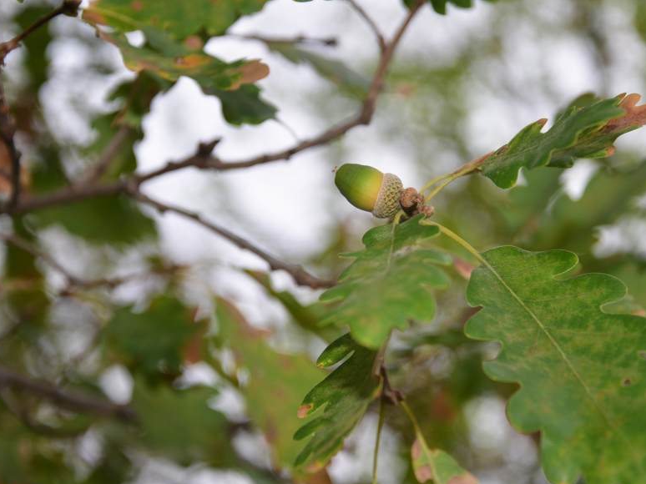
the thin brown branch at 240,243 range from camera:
30.0 cm
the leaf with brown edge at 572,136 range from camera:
19.3 cm
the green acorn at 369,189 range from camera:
23.1 cm
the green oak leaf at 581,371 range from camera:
19.3 cm
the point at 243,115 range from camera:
30.8 cm
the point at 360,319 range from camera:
17.2 cm
